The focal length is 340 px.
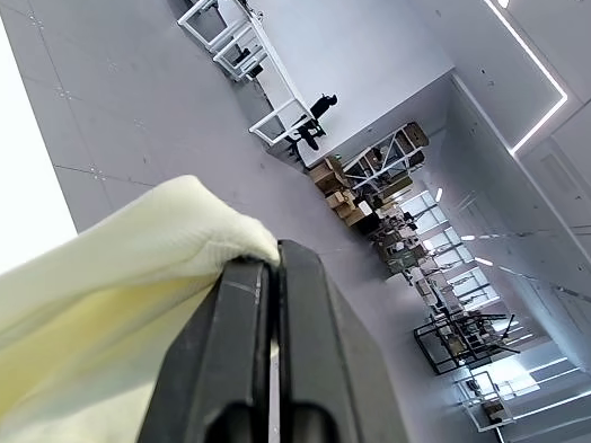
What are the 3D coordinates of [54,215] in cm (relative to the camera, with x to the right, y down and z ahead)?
(-29.3, -0.7, 40.3)

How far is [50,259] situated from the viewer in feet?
0.303

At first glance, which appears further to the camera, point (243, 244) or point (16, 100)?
point (16, 100)

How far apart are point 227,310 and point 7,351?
93mm

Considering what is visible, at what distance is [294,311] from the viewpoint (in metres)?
0.065

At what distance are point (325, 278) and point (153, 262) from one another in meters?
0.042

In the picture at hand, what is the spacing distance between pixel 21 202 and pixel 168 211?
0.405 metres

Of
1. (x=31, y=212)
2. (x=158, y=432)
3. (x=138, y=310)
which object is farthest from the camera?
(x=31, y=212)

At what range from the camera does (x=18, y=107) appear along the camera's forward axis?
0.440 metres

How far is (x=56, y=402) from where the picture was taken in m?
0.112

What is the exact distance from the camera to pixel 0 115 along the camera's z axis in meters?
0.408

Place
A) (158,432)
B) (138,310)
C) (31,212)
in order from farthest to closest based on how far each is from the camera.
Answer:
(31,212), (138,310), (158,432)

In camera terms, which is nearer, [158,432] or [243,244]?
[158,432]

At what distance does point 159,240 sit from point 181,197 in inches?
0.48

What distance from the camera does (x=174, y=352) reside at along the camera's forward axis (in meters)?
0.062

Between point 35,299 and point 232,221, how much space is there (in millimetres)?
66

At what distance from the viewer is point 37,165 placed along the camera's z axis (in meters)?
0.420

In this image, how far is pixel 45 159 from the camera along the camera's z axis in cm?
43.4

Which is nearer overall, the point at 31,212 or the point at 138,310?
the point at 138,310

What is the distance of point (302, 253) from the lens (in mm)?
81

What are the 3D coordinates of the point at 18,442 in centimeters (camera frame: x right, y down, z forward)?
(-10.2, 8.1, 11.8)

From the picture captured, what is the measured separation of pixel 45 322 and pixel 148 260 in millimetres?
50

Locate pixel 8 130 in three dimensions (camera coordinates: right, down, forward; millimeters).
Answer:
(-356, -114, 409)
